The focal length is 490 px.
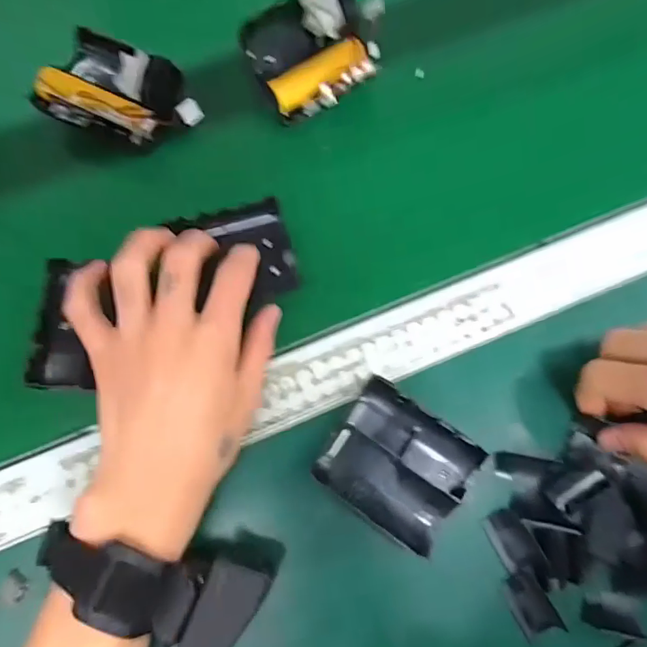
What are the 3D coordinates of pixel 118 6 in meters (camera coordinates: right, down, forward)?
(-0.251, -0.388, 0.603)

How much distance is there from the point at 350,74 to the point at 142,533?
1.018 feet

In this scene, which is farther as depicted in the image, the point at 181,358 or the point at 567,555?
the point at 567,555

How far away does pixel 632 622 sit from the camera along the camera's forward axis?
10.57 inches

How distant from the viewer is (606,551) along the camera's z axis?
27.7cm

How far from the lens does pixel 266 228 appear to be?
32.3cm

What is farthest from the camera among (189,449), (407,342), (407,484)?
(407,342)

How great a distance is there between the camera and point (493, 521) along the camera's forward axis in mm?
281

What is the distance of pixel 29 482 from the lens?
0.929 feet

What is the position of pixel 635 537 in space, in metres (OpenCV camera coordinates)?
(0.175, 0.120, 0.274)

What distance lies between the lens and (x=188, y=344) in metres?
0.244

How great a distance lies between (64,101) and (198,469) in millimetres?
252

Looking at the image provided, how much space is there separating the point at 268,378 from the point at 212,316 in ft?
0.210

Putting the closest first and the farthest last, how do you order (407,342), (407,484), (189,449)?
1. (189,449)
2. (407,484)
3. (407,342)

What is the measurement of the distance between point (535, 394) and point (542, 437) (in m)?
0.028

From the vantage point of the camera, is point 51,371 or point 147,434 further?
point 51,371

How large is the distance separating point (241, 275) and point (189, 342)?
0.171ft

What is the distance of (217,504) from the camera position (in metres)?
0.312

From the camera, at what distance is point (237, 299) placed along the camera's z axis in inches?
10.56

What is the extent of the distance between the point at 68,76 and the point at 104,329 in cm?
18.2

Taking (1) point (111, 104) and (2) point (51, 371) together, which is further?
(1) point (111, 104)

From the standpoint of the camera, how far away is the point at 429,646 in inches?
11.96

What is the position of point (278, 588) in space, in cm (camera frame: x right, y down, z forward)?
(-2.9, 17.0, 31.0)
